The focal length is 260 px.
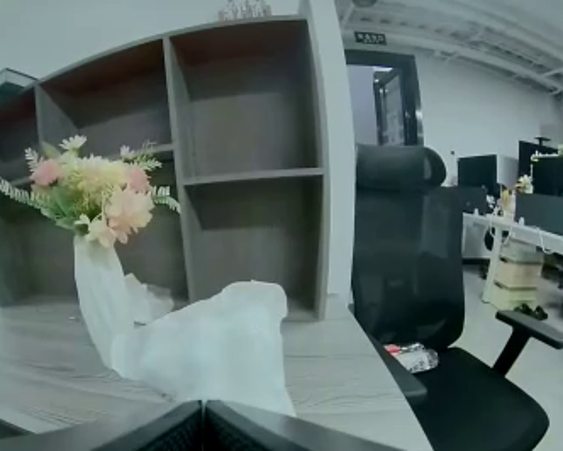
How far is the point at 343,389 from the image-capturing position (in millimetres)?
295

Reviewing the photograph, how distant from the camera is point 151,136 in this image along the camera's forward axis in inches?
21.01

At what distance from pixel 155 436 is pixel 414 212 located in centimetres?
98.3

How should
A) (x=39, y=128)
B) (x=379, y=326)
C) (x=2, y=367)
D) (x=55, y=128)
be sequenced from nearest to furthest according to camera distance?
(x=2, y=367), (x=39, y=128), (x=55, y=128), (x=379, y=326)

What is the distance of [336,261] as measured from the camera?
598 mm

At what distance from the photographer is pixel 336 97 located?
1.816 feet

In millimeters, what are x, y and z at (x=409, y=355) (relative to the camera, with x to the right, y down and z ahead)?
(420, 380, 743)

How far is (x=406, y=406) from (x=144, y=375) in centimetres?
30.8

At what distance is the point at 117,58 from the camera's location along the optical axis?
414mm

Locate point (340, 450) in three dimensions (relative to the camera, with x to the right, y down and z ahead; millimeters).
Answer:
(21, 63, 59)

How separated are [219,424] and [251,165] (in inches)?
20.81

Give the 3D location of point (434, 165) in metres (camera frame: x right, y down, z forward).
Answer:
(0.538, -0.219, 0.902)

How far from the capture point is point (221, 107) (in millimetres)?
543

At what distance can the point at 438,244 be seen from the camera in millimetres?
877

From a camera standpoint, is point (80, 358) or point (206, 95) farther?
point (206, 95)

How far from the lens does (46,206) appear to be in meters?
0.242

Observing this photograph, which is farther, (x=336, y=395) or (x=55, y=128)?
(x=55, y=128)

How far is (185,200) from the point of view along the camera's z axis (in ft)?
1.464

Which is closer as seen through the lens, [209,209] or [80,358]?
[80,358]

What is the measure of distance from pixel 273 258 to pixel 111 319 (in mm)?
381

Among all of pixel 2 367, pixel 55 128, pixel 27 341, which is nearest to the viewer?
pixel 2 367

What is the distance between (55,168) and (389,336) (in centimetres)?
97.8

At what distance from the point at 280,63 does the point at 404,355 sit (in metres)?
0.852
